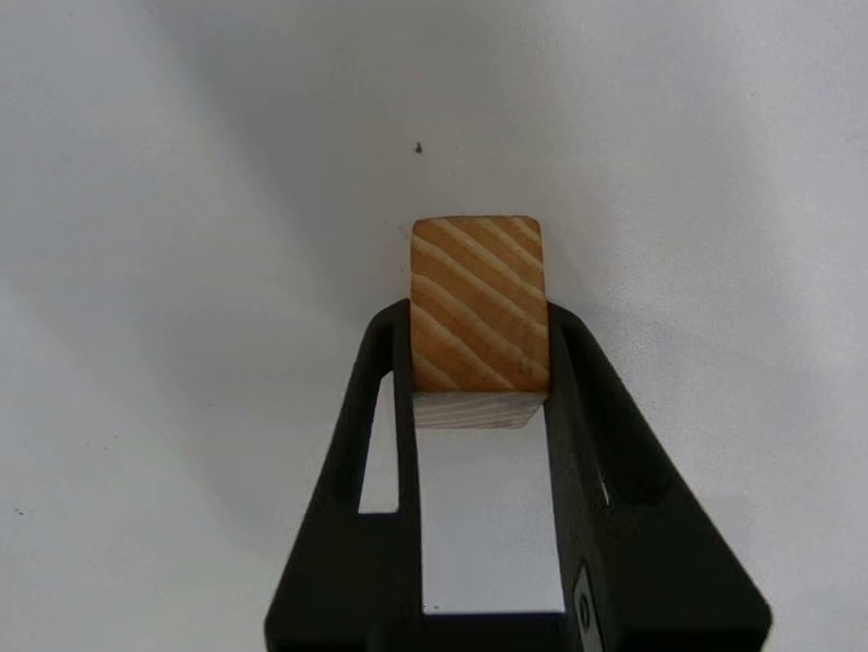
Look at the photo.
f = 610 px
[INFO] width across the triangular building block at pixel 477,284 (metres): 0.023
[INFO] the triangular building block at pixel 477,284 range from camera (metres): 0.105
